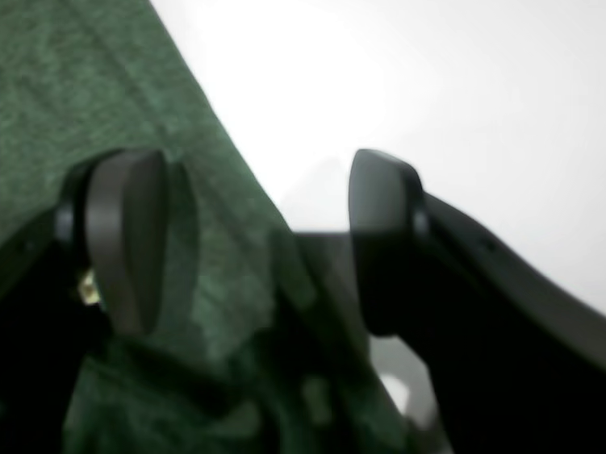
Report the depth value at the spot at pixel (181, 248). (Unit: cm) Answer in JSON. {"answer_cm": 10.9}
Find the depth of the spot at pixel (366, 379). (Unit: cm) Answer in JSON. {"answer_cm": 11.0}
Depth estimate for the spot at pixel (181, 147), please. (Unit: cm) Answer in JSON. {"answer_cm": 10.7}
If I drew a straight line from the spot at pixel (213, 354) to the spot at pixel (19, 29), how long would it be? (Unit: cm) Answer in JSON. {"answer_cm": 10.7}
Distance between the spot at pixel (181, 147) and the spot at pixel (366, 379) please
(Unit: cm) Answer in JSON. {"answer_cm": 7.2}
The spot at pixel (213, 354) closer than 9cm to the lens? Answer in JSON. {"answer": false}
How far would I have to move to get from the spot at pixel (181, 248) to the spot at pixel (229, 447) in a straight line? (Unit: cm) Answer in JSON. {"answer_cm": 5.1}
